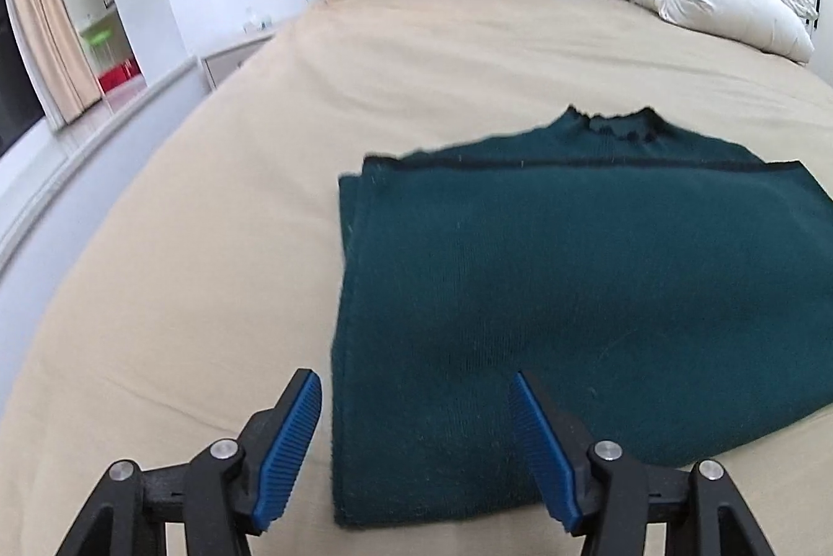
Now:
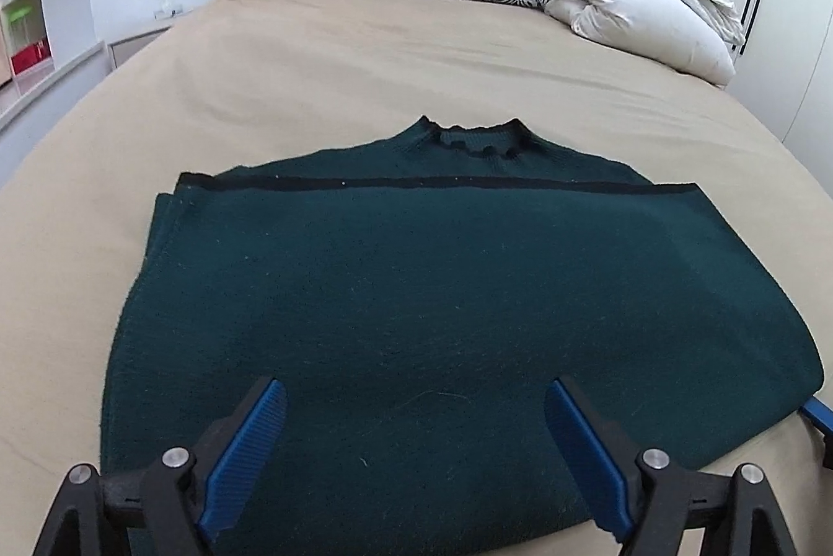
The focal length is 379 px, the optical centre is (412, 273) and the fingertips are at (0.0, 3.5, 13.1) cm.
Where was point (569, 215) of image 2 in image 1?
[709, 189]
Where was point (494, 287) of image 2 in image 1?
[667, 248]
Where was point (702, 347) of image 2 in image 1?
[821, 302]
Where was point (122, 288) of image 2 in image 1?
[322, 259]
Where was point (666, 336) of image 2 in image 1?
[795, 291]
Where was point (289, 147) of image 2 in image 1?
[455, 134]
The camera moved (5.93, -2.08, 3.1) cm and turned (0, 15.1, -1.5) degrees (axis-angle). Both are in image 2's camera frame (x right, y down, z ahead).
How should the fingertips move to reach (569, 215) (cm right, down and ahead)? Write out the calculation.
Match in image 1: (709, 189)
Lens distortion: too large to triangulate
Depth ≈ 25.8 cm
Right of the camera ≈ 11.4 cm
Down from the camera ≈ -4.3 cm
From the fingertips = (right, down, depth) − fingertips = (11.4, -4.3, 25.8) − (0.0, 3.5, 13.1) = (11.4, -7.8, 12.7) cm
Between the fingers? no
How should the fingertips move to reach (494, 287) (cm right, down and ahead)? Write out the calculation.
Match in image 1: (667, 248)
Lens distortion: too large to triangulate
Depth ≈ 20.6 cm
Right of the camera = (x − centre x) × depth / focal length = (494 − 412) × 20.6 / 379 = 4.5 cm
Down from the camera = (y − centre y) × depth / focal length = (287 − 273) × 20.6 / 379 = 0.8 cm
From the fingertips = (right, down, depth) − fingertips = (4.5, 0.8, 20.6) − (0.0, 3.5, 13.1) = (4.5, -2.7, 7.5) cm
Between the fingers? no
